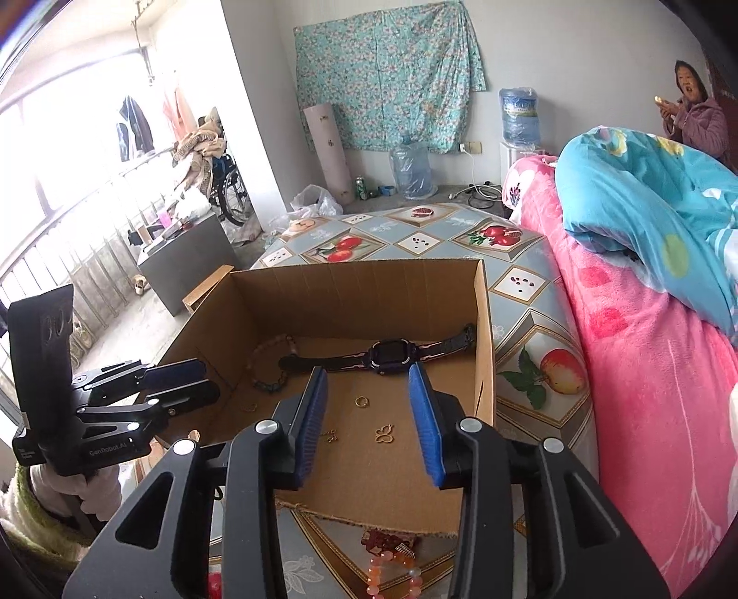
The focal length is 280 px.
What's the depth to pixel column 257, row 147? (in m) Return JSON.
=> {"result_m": 1.52}
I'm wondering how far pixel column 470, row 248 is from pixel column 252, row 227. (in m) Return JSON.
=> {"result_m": 1.89}
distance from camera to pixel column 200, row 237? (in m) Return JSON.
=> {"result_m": 1.35}
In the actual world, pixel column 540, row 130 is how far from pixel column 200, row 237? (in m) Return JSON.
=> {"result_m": 2.26}
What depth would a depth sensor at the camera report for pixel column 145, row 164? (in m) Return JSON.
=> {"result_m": 1.80}
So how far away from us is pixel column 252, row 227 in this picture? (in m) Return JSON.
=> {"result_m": 1.96}
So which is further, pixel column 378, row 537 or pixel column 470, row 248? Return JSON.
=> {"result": "pixel column 470, row 248"}
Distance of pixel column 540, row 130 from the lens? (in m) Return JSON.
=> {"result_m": 1.39}
